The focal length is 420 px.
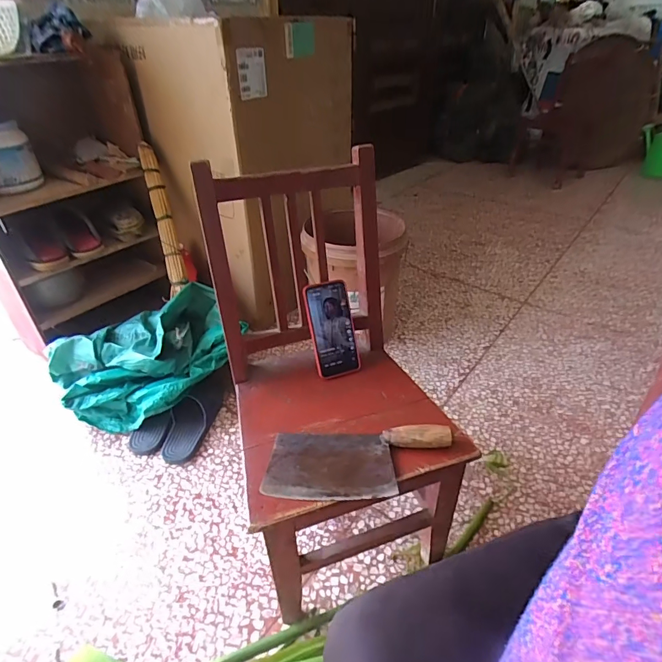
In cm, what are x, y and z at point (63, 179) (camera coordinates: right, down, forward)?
(-66.2, -37.5, 104.7)

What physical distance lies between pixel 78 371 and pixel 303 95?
2.996ft

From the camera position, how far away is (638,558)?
0.453 ft

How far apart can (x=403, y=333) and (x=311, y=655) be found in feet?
3.06

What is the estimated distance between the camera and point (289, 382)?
0.73m

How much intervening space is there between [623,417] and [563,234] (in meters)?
1.19

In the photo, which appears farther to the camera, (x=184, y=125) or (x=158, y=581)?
(x=184, y=125)

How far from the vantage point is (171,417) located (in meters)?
1.04

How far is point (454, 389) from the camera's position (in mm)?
1189

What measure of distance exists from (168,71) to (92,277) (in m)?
0.60

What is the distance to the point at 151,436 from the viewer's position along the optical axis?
1.01 metres

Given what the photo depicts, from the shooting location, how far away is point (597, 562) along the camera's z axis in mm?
154

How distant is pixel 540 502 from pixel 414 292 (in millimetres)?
871

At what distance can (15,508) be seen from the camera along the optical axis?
2.986 ft

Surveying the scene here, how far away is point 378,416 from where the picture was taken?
0.67 meters

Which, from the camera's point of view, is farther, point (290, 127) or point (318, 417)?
point (290, 127)

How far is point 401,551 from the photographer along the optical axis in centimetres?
82.2

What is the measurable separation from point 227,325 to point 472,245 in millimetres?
1533

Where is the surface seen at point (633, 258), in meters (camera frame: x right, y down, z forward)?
(1.294, -0.310, 1.813)

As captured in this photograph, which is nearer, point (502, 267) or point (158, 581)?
point (158, 581)

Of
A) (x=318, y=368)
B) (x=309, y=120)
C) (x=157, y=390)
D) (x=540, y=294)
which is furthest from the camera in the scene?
(x=540, y=294)

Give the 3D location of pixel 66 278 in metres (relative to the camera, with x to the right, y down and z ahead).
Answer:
(-0.708, -0.141, 1.137)

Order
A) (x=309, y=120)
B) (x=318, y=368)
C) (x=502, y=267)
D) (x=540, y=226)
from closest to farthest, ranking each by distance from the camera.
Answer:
(x=318, y=368) < (x=309, y=120) < (x=502, y=267) < (x=540, y=226)
